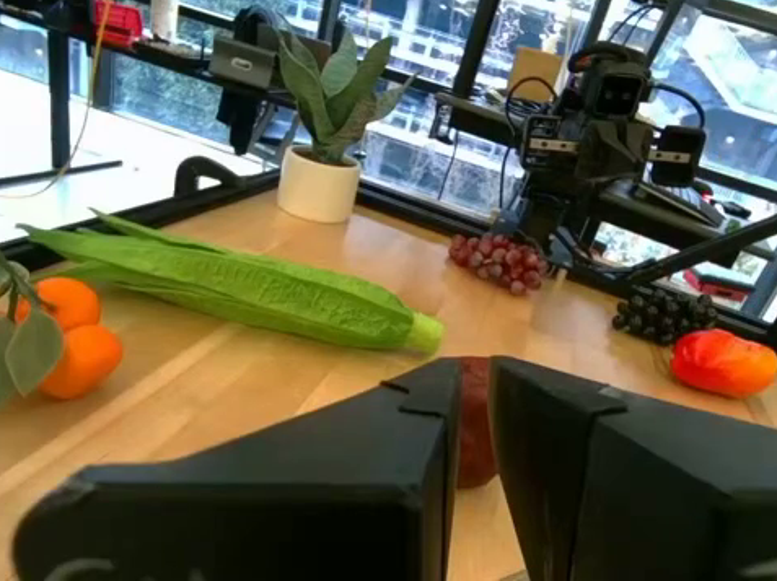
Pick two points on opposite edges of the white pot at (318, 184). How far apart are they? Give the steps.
Real span ≈ 9.4 cm
Edge pixels: (281, 176), (355, 195)
Span in pixels = √((355 − 281)² + (195 − 176)²) = 76 px
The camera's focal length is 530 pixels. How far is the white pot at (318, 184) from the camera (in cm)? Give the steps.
Distance = focal length × real span / span in pixels = 530 × 9.4 / 76 = 65.6 cm
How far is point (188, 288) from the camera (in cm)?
39.8
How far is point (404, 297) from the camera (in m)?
0.536
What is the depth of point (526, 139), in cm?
55.8
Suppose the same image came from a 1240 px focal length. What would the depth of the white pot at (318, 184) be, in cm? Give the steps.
Distance = focal length × real span / span in pixels = 1240 × 9.4 / 76 = 153.4 cm
